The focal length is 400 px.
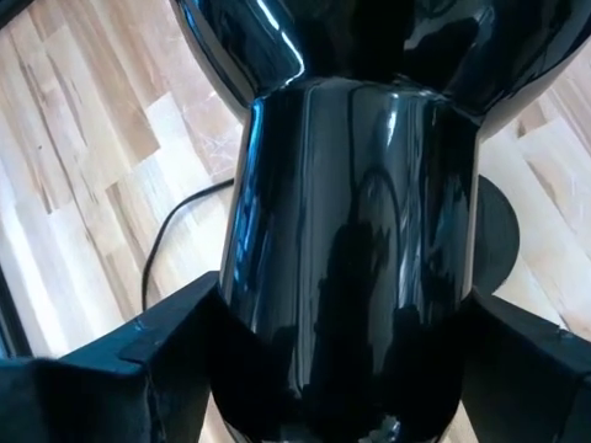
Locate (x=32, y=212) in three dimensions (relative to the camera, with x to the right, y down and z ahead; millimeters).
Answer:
(-335, -12, 497)

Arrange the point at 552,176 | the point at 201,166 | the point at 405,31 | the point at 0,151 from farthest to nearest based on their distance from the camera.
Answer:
1. the point at 0,151
2. the point at 201,166
3. the point at 552,176
4. the point at 405,31

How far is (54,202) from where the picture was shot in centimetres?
48.9

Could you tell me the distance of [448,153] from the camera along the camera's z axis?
0.262 ft

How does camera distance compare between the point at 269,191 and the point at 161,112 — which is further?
the point at 161,112

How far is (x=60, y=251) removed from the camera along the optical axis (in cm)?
48.1

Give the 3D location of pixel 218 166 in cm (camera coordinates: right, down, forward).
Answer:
(-8.4, -5.9, 43.3)

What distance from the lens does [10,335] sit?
473 millimetres

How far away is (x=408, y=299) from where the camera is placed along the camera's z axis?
7.5 centimetres

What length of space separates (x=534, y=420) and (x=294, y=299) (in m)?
0.046

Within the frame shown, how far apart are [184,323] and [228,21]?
0.190ft

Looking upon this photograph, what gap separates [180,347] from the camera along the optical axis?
0.231 feet

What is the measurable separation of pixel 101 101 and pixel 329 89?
487 mm

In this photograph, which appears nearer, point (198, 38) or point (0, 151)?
point (198, 38)

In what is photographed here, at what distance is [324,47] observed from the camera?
73mm

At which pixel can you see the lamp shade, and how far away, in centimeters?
(260, 309), 7.7 centimeters

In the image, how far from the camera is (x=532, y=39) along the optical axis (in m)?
0.077

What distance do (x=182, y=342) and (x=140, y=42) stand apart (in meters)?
0.489
